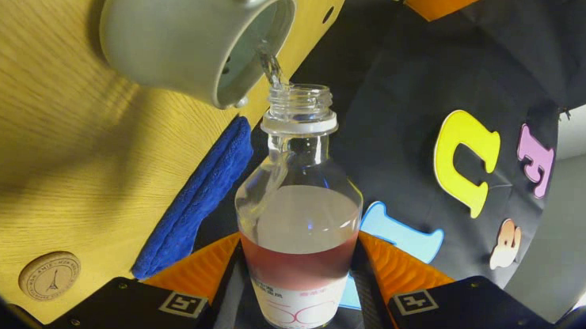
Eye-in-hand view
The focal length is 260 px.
Is the spot at x=504, y=201 further back in the scene than the spot at x=276, y=261?
Yes.
Depth comparison between the spot at x=342, y=183 and the spot at x=504, y=124: which is farther?
The spot at x=504, y=124.
Camera distance of the spot at x=275, y=252?
~0.108 meters.
